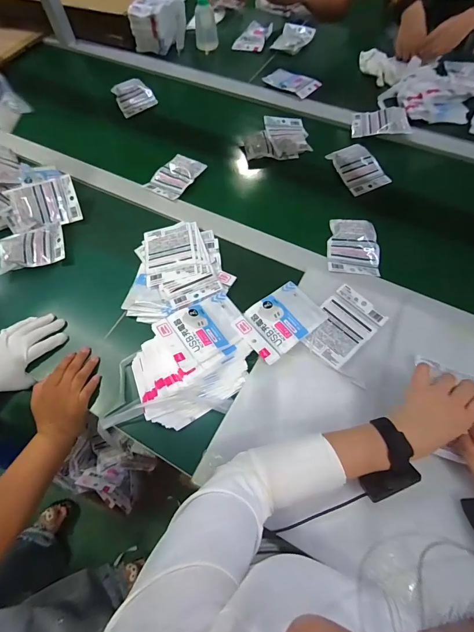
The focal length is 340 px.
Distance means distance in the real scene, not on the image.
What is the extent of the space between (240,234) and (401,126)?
475 mm

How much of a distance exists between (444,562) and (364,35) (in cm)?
145.4

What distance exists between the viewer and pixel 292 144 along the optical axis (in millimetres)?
784

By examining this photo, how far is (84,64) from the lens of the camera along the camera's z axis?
1107mm

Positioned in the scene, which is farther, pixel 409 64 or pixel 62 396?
pixel 409 64

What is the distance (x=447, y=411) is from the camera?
0.411 m

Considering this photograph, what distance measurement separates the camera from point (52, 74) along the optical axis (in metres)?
1.109

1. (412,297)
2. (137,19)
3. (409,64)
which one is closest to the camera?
(412,297)

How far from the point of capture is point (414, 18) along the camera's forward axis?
85.2 centimetres

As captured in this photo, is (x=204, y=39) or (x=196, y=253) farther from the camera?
(x=204, y=39)

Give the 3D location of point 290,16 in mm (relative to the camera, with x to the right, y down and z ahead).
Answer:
(185, -1043, 1176)

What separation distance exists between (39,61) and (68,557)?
5.122ft

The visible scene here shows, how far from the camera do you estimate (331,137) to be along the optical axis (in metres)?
0.803

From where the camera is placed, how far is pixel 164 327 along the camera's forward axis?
552mm

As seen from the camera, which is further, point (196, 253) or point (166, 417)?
point (196, 253)

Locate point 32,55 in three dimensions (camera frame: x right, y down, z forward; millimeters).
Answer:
(-660, -840, 1087)

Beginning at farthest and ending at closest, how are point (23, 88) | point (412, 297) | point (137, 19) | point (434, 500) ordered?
point (23, 88)
point (137, 19)
point (412, 297)
point (434, 500)

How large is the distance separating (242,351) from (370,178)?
1.668 ft

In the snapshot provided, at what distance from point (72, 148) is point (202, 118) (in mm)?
473

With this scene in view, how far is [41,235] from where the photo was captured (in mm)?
689

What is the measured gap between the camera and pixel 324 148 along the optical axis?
30.88 inches

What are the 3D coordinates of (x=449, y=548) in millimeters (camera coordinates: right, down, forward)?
(267, 292, 424)
